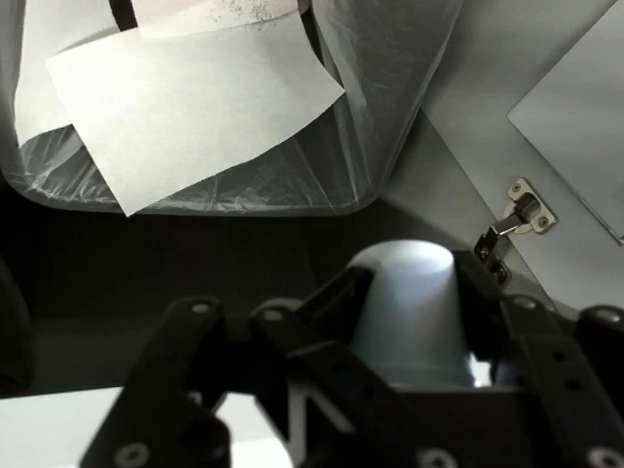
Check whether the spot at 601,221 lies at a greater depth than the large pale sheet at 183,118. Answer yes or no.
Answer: No.
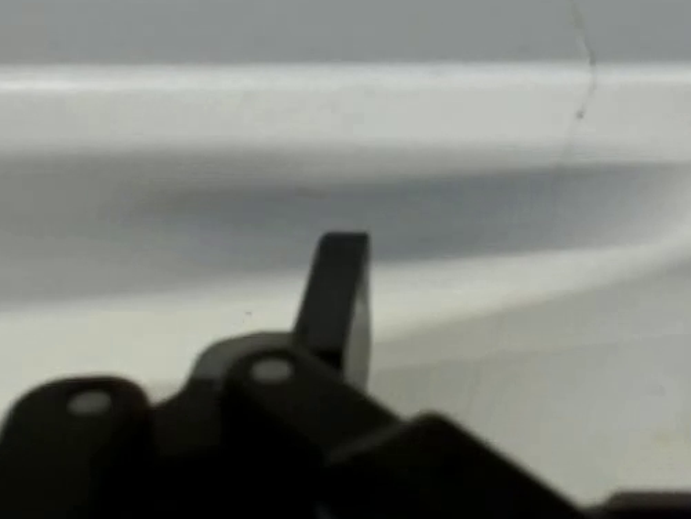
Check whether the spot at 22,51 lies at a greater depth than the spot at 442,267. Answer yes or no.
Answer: No.
